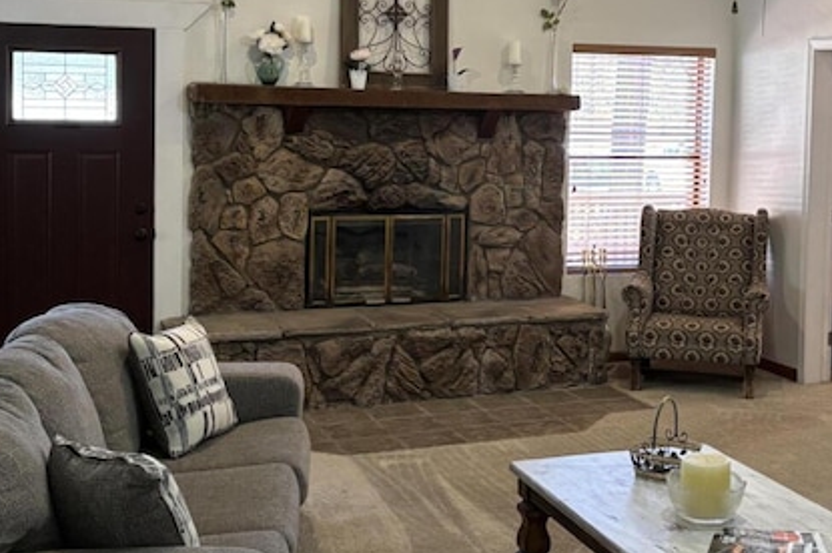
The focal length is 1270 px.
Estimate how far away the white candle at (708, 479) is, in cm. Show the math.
Opposite edges: (705, 448), (705, 519)
Actual size ~ 18.2 cm
Apparent size = 519 - 448 = 71 px
Depth = focal length * actual size / apparent size = 1270 * 18.2 / 71 = 325.5 cm
